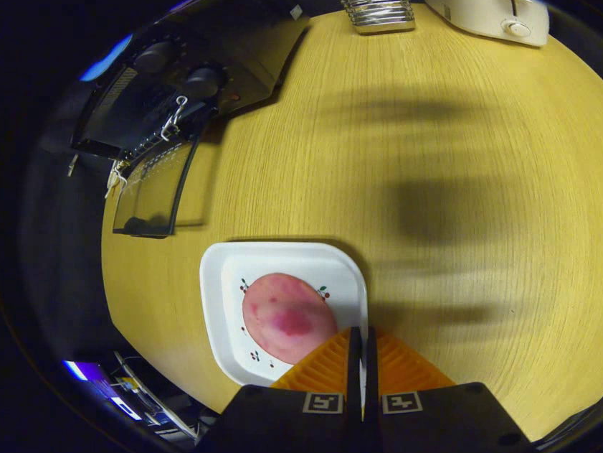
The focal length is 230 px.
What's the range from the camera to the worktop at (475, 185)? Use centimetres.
I'd say 12 cm.
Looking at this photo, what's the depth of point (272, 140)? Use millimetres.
I'd estimate 207 mm.
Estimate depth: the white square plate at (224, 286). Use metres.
The white square plate at (224, 286) sits about 0.20 m away.
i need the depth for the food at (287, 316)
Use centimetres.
It's roughly 16 cm from the lens.
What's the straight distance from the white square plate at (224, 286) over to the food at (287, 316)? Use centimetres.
They're about 8 cm apart.
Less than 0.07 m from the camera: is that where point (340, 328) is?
no
